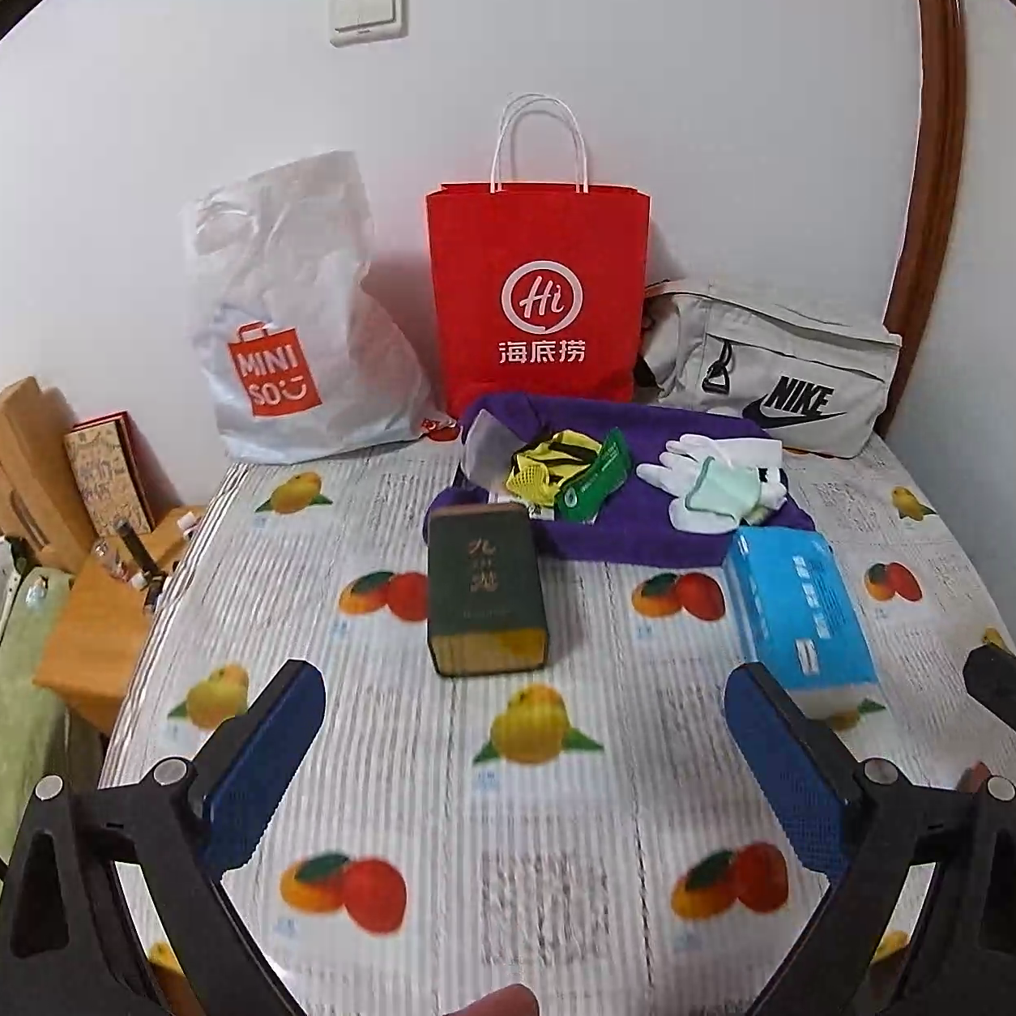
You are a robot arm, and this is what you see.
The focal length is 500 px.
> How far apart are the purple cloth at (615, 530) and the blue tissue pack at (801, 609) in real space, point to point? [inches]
I'd say 6.5 inches.
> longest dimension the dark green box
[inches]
My estimate is 5.2 inches.
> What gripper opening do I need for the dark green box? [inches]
It's about 3.0 inches across.
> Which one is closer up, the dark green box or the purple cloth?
The dark green box is closer.
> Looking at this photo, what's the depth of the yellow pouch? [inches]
Close to 18.9 inches.
